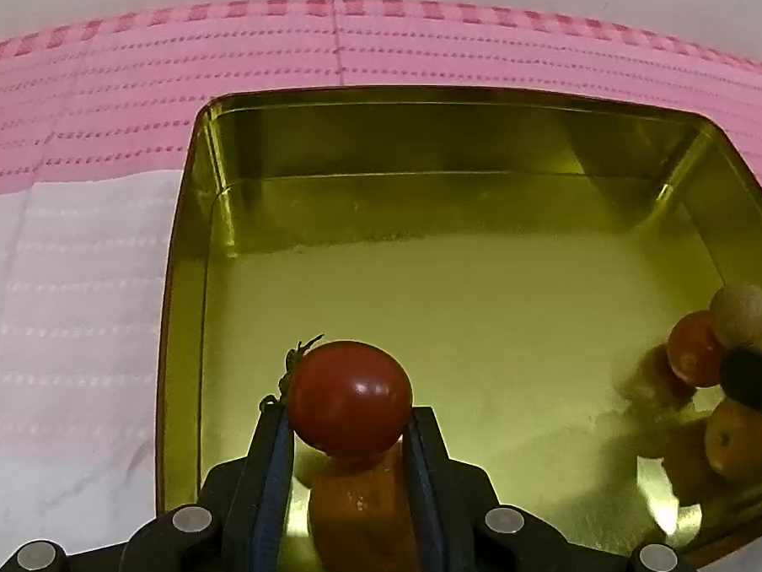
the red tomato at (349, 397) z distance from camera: 4.3 in.
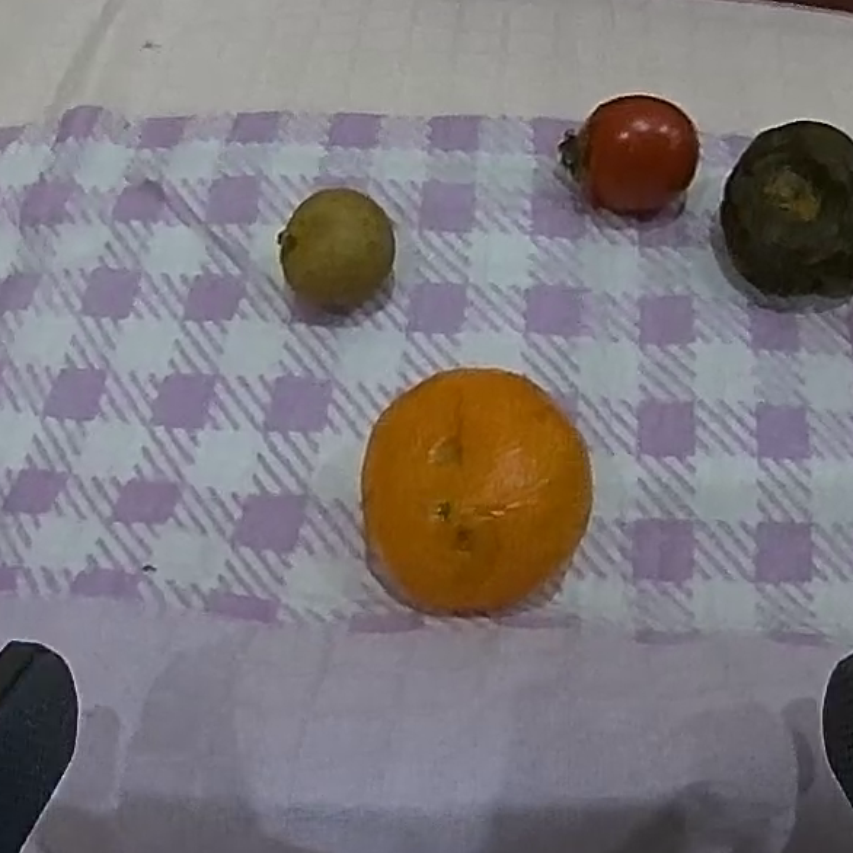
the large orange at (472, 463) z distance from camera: 5.7 in.
